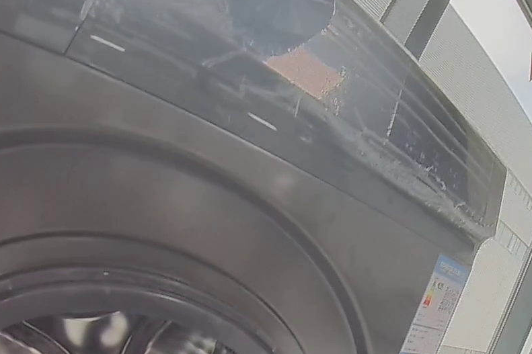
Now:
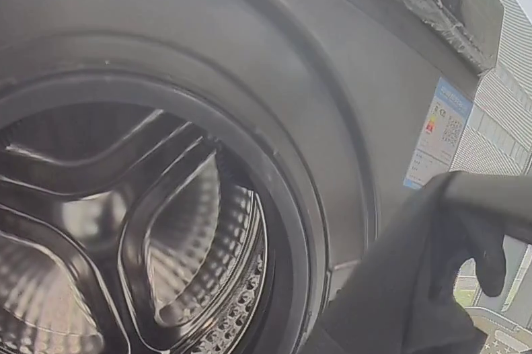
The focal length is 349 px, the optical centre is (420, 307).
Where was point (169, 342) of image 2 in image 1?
out of view
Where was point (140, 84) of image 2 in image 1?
[137, 293]
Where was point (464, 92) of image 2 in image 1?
[463, 261]
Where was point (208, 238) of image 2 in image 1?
[204, 351]
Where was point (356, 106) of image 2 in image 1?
[354, 295]
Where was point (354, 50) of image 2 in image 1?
[355, 243]
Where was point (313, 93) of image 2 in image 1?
[311, 287]
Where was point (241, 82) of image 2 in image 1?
[239, 283]
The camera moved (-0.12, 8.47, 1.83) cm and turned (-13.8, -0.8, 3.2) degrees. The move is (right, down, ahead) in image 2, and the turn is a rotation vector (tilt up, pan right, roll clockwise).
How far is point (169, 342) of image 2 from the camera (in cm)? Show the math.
In image 1: out of view, so can't triangulate
Estimated depth ≈ 49.9 cm
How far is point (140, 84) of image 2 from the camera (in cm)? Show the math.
In image 1: (137, 293)
Lens distortion: too large to triangulate
Estimated depth ≈ 13.7 cm
